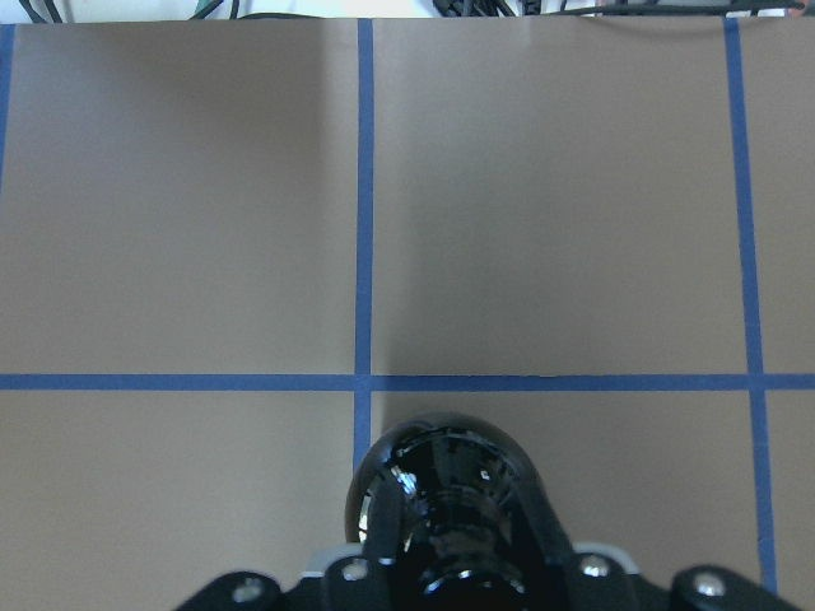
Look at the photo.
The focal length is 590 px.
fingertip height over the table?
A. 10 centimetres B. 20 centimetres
B. 20 centimetres
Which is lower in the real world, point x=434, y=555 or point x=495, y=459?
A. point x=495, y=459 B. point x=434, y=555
A. point x=495, y=459
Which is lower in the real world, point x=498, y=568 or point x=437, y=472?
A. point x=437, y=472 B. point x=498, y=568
A. point x=437, y=472
